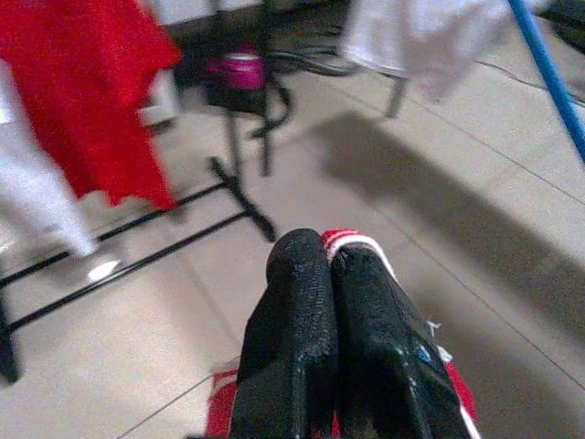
Estimate the distance between the camera and the striped collar located at x=344, y=240. Answer in a sentence.
Its depth is about 0.083 metres.
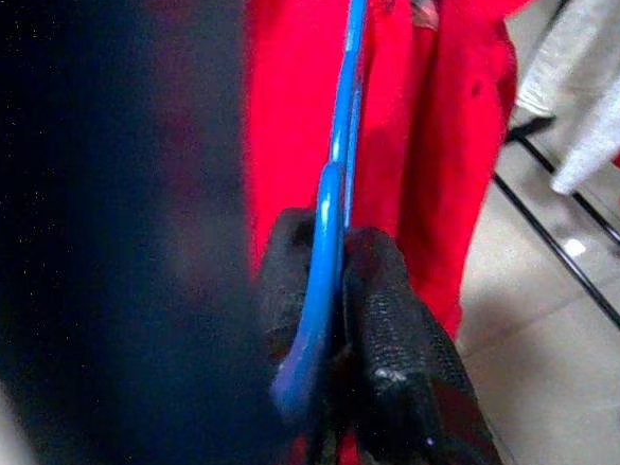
Estimate the distance between the camera and the spot at pixel x=202, y=377. Answer in a sentence.
Its depth is about 0.062 metres.
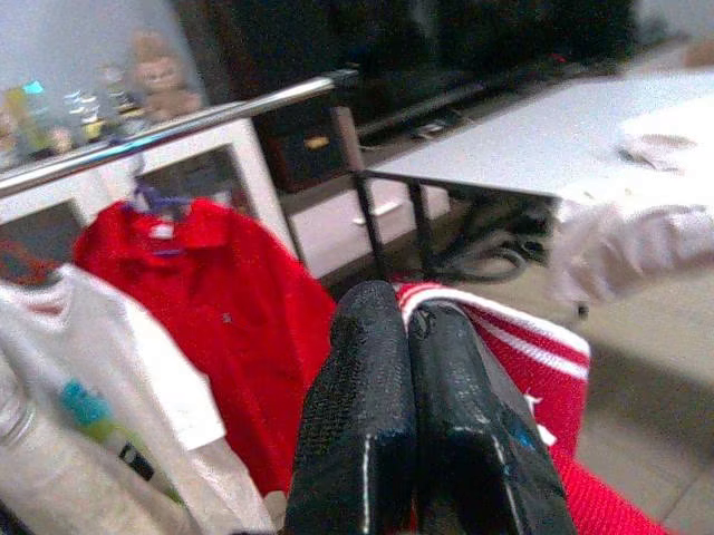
Estimate the distance between the camera and the spot at pixel x=396, y=164. Answer in a sentence.
Its depth is about 0.858 metres.
